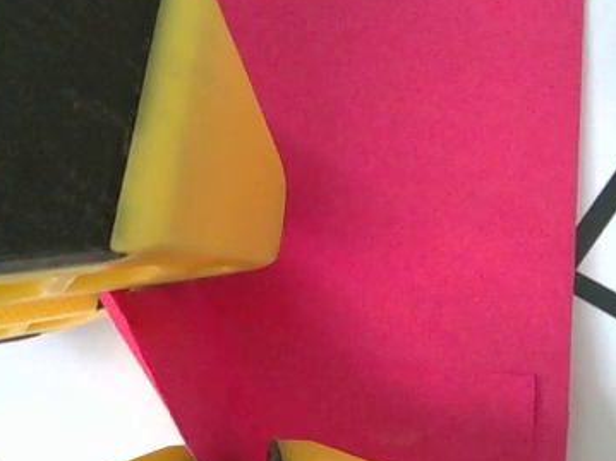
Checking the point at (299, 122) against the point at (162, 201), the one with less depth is the point at (162, 201).
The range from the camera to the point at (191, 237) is three inches.
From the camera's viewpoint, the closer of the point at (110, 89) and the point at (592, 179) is the point at (110, 89).
